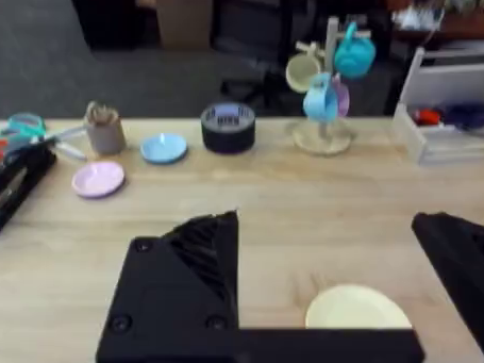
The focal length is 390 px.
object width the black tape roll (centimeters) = 8.8
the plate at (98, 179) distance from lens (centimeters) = 61.6
